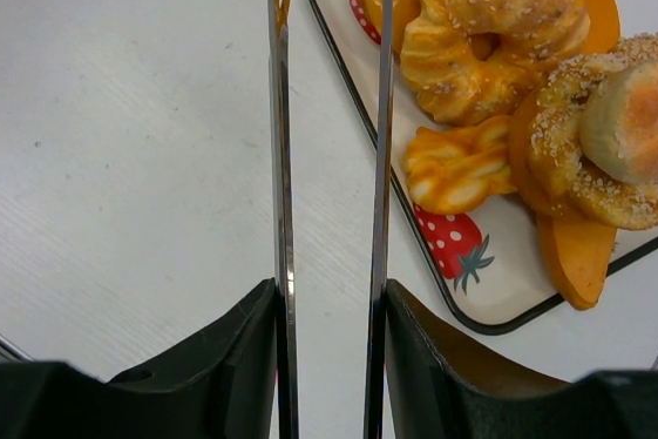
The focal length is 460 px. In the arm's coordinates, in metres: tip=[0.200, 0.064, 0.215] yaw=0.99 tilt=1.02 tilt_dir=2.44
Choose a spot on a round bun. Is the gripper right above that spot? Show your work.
Round bun: pixel (643, 108)
Spot straight below the gripper: (282, 280)
Error right in the picture ≈ 0.161 m
Error up in the picture ≈ 0.081 m
Picture right, in the arm's axes = (cos(yaw), sin(yaw)) = (cos(0.99), sin(0.99)) = (0.549, 0.836)
Picture up, in the arm's axes = (-sin(yaw), cos(yaw)) = (-0.836, 0.549)
Move = error right × picture right + error up × picture up = 0.161 × (0.549, 0.836) + 0.081 × (-0.836, 0.549) = (0.021, 0.179) m
Target = tip + move = (0.200, 0.064) + (0.021, 0.179) = (0.221, 0.243) m
Length of the move = √(0.021² + 0.179²) = 0.180 m
Lined up (within 0.02 m)? 0.180 ≥ 0.02, so no
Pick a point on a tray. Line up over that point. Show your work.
Tray: pixel (502, 297)
Spot straight below the gripper: (282, 280)
Error right in the picture ≈ 0.182 m
Error up in the picture ≈ -0.015 m
Picture right, in the arm's axes = (cos(yaw), sin(yaw)) = (cos(0.99), sin(0.99)) = (0.549, 0.836)
Picture up, in the arm's axes = (-sin(yaw), cos(yaw)) = (-0.836, 0.549)
Move = error right × picture right + error up × picture up = 0.182 × (0.549, 0.836) + (-0.015) × (-0.836, 0.549) = (0.112, 0.144) m
Target = tip + move = (0.200, 0.064) + (0.112, 0.144) = (0.312, 0.208) m
Length of the move = √(0.112² + 0.144²) = 0.182 m
Lined up to begin with (within 0.02 m)? 0.182 ≥ 0.02, so no
